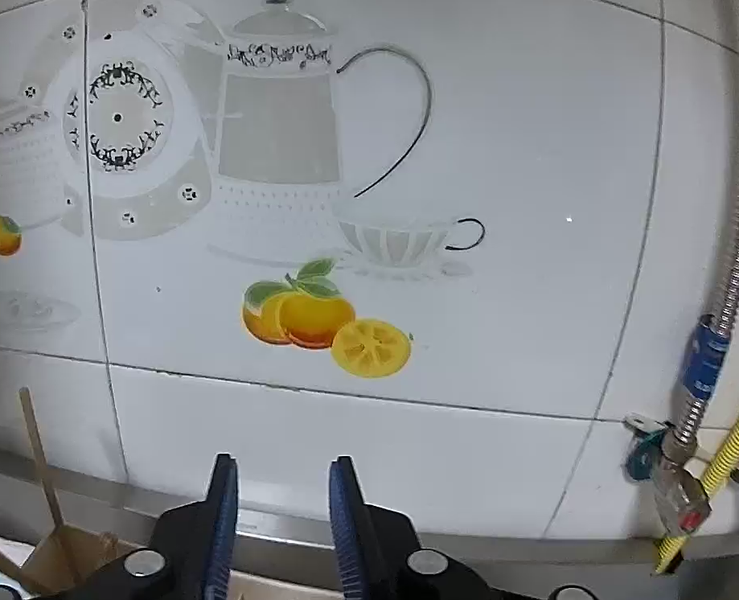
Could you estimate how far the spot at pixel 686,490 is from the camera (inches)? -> Roughly 9.5 inches.
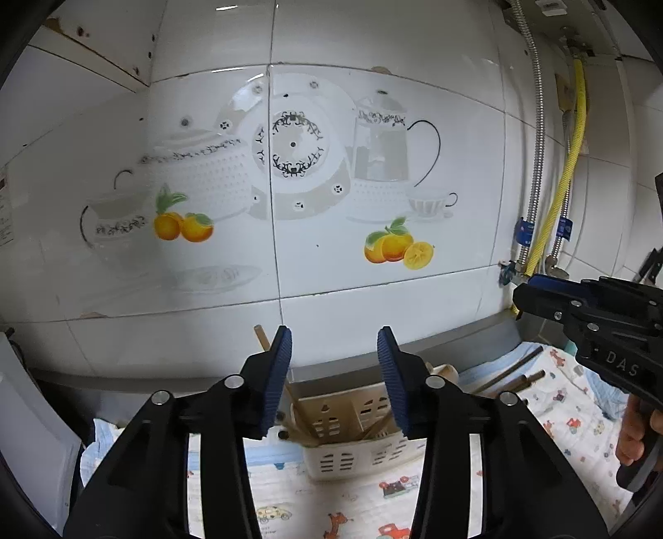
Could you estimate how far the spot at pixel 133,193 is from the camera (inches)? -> Roughly 7.4 inches.
